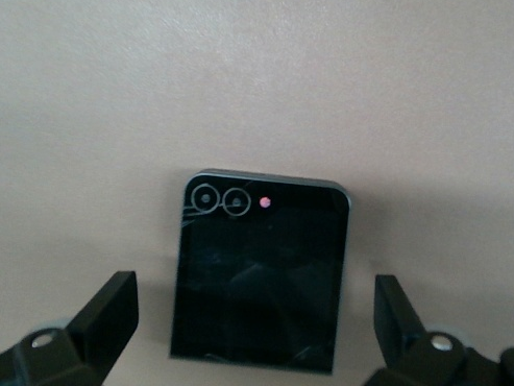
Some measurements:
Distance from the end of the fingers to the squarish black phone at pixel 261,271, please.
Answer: 1.2 centimetres
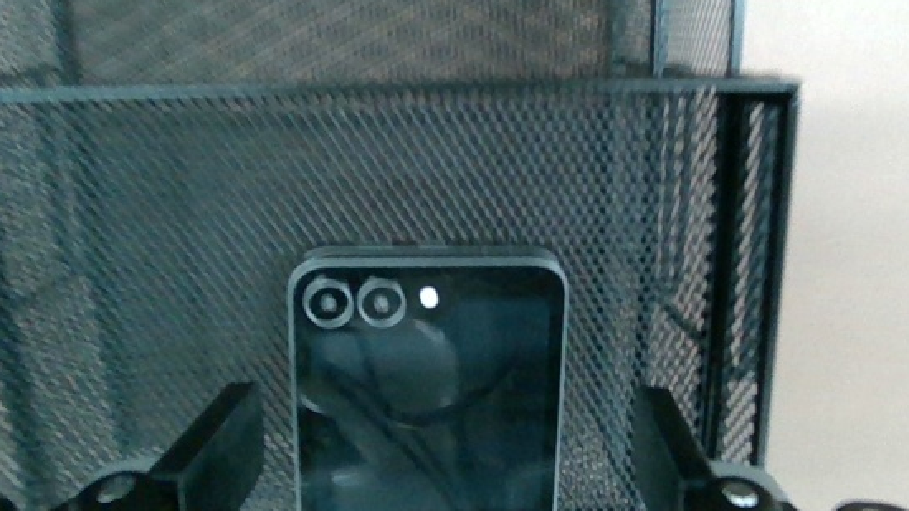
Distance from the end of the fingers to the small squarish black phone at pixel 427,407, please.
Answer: 1.3 centimetres
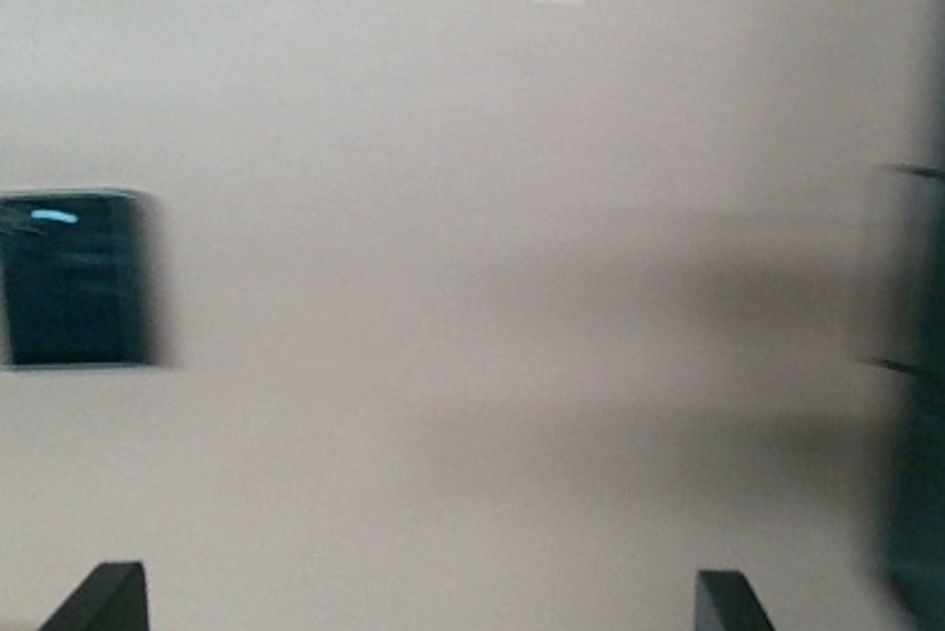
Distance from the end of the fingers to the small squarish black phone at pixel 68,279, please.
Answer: 34.1 centimetres
